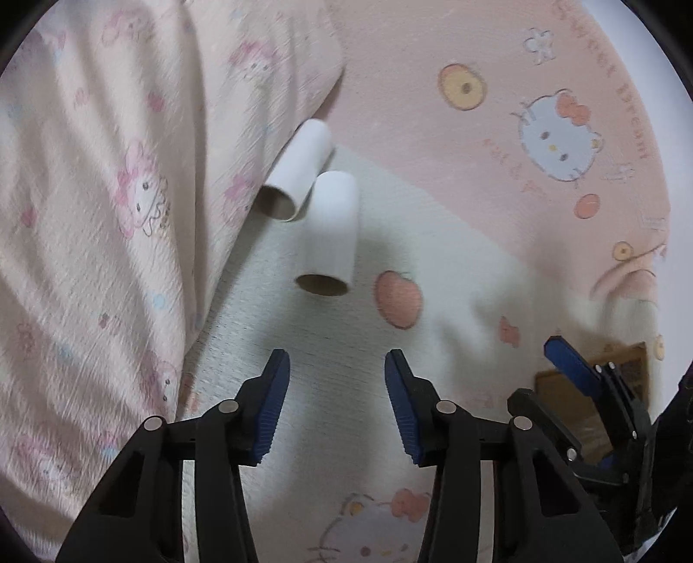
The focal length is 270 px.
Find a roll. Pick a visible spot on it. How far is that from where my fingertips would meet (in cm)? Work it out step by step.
Where the fingertips would meet: at (342, 356), depth: about 13.1 cm
Roll: at (330, 231), depth: about 19.3 cm
Forward = object depth - fingertip depth = 19.3 - 13.1 = 6.2 cm
Right of the fingertips: about -0.8 cm
Down from the fingertips: about -7.5 cm
Distance = sqrt(forward^2 + right^2 + down^2) = sqrt(6.2^2 + (-0.8)^2 + (-7.5)^2) = 9.8 cm
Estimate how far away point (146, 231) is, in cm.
10.0
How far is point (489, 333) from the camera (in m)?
0.296
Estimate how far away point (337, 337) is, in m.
0.211
